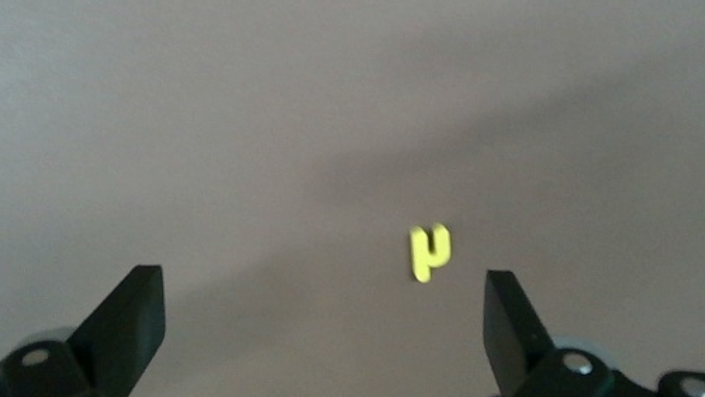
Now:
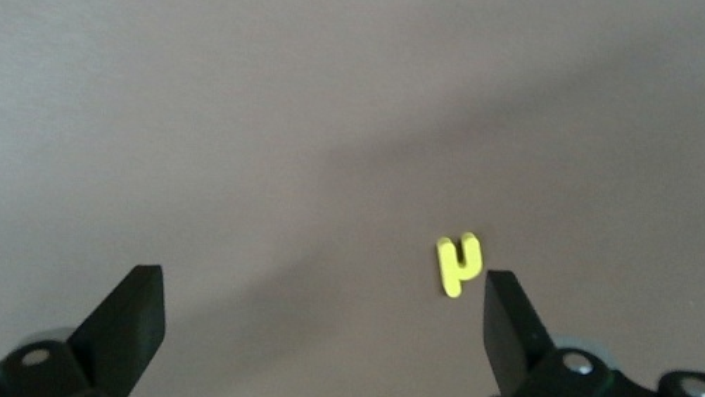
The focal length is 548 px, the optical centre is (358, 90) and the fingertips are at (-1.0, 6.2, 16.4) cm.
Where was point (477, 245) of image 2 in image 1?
[447, 235]
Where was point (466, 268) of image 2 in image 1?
[435, 256]
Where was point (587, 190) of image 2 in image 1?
[549, 196]
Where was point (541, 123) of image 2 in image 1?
[512, 136]
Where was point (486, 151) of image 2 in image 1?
[460, 154]
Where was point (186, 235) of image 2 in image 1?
[172, 228]
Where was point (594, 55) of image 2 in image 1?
[566, 82]
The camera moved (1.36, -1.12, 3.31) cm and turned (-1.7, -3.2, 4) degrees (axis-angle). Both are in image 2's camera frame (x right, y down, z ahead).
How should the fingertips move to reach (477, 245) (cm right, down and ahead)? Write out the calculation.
Match in image 1: (447, 235)
Lens distortion: small
Corrected for the turn = (447, 235) rotated by (1.7, 3.2, -4) degrees = (487, 212)
Disparity in y = 212 − 245 = -33 px
Pixels from centre = 212 − 90 = 122 px
Depth = (focal length × move down − pixels from centre × move ahead) / disparity = (548 × (-1.12) − 122 × 3.31) / (-33) = (-613.76 − 403.82) / (-33) = -1017.58 / (-33) = 30.8 cm
Right of the camera = (x − centre x) × depth / focal length = (477 − 358) × 30.8 / 548 = 6.7 cm
Down from the camera = (y − centre y) × depth / focal length = (245 − 90) × 30.8 / 548 = 8.7 cm
Offset = (right, down, depth) − fingertips = (6.7, 8.7, 30.8) − (-1.0, 6.2, 16.4) = (7.7, 2.5, 14.4) cm
Between the fingers? no
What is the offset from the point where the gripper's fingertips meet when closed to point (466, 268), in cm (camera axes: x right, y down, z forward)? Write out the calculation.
Match in image 1: (435, 256)
Lens distortion: small
Corrected for the turn = (435, 256) rotated by (1.7, 3.2, -4) degrees = (477, 233)
Disparity in y = 233 − 268 = -35 px
Pixels from centre = 233 − 90 = 143 px
Depth = (focal length × move down − pixels from centre × move ahead) / disparity = (548 × (-1.12) − 143 × 3.31) / (-35) = (-613.76 − 473.33) / (-35) = -1087.09 / (-35) = 31.1 cm
Right of the camera = (x − centre x) × depth / focal length = (466 − 358) × 31.1 / 548 = 6.1 cm
Down from the camera = (y − centre y) × depth / focal length = (268 − 90) × 31.1 / 548 = 10.1 cm
Offset = (right, down, depth) − fingertips = (6.1, 10.1, 31.1) − (-1.0, 6.2, 16.4) = (7.1, 3.9, 14.7) cm
Between the fingers? no
